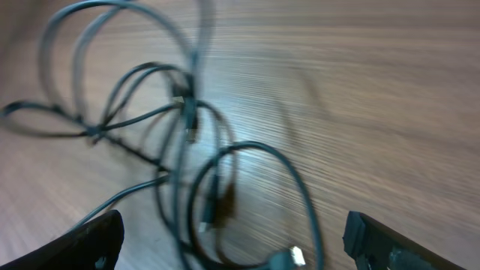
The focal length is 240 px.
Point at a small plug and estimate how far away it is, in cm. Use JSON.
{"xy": [208, 216], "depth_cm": 23.1}
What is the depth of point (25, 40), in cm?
58.7
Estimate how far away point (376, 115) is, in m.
0.200
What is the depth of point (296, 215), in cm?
20.0
